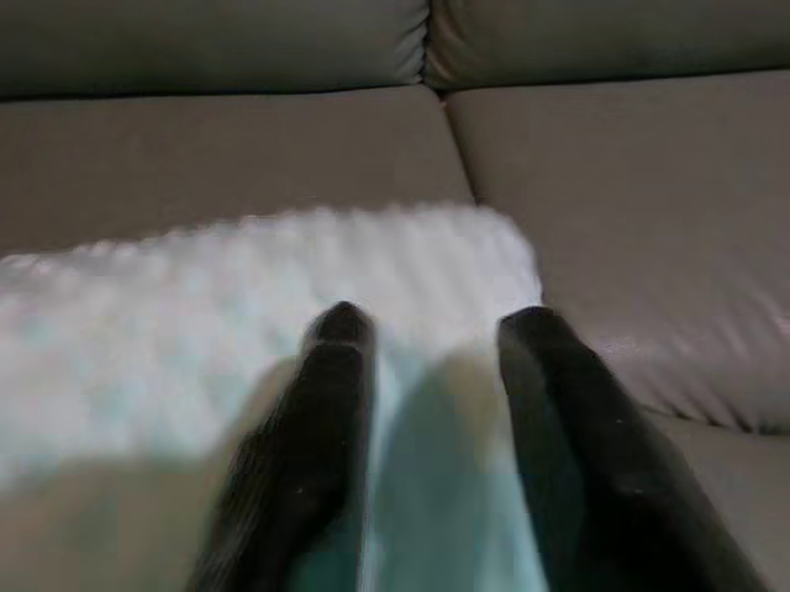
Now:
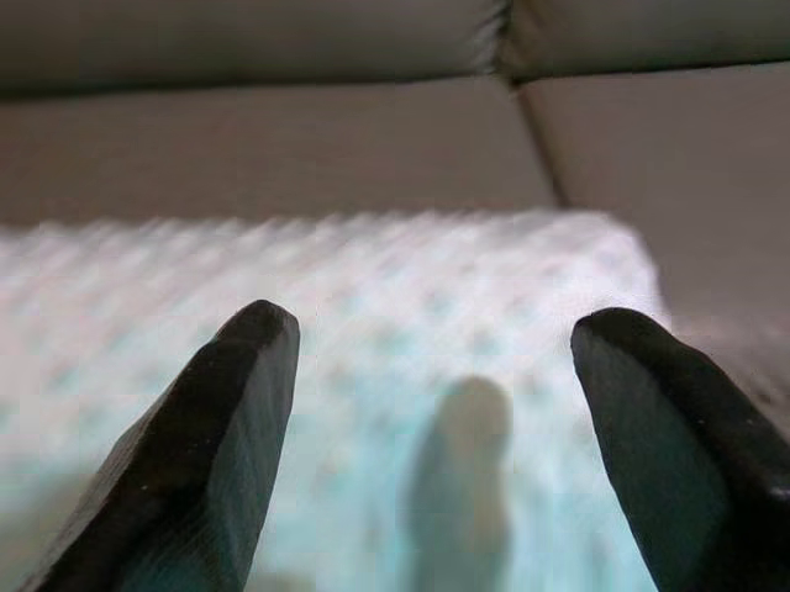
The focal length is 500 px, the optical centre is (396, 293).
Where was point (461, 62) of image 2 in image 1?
[383, 72]
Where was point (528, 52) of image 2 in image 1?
[452, 62]
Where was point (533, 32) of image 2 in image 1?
[456, 43]
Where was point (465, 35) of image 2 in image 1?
[387, 44]
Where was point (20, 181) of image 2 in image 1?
out of view
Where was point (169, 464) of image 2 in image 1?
on the gripper
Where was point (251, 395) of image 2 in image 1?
on the gripper
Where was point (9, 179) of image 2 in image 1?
out of view
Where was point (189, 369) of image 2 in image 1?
on the gripper
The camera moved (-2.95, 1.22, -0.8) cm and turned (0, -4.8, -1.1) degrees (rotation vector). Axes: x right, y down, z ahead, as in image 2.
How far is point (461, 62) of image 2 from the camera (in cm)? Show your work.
Match in image 1: (383, 72)
Lens distortion: small
Without the rotation = (383, 72) rotated by (0, 4.8, 1.1) degrees = (429, 72)
Parallax in x = 429 - 461 = -32 px
Pixels from centre = 429 - 396 = 33 px
Depth = (focal length * move right - pixels from centre * move ahead) / parallax = (500 * (-2.95) - 33 * (-0.8)) / (-32) = (-1475 - (-26.4)) / (-32) = -1448.6 / (-32) = 45.3 cm
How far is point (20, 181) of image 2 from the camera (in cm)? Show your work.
Match in image 1: out of view, so can't triangulate
Depth by eye: about 31.9 cm
